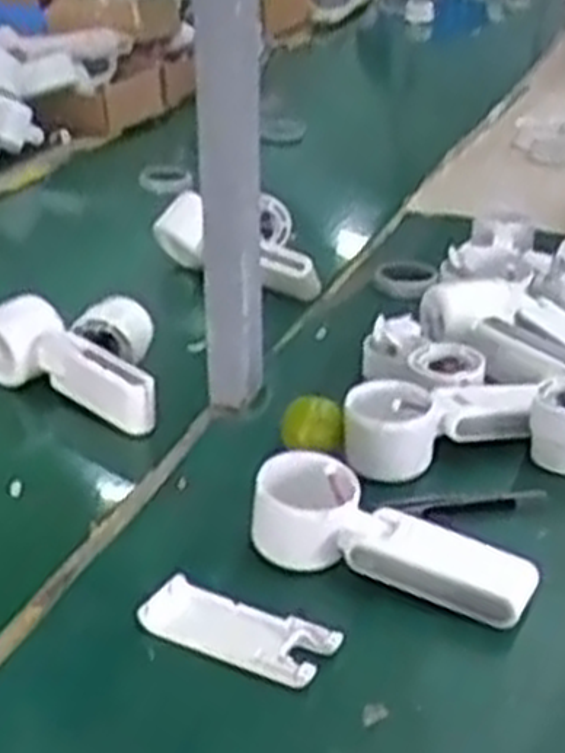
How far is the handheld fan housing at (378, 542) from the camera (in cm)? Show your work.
Edge pixels: (252, 498), (540, 577)
Physical size ≈ 16.9 cm
Size in the image = √((540 − 252)² + (577 − 498)²) = 299 px
Focal length ≈ 1150 px
Distance from the camera = focal length × physical size / size in the image = 1150 × 16.9 / 299 = 65.0 cm
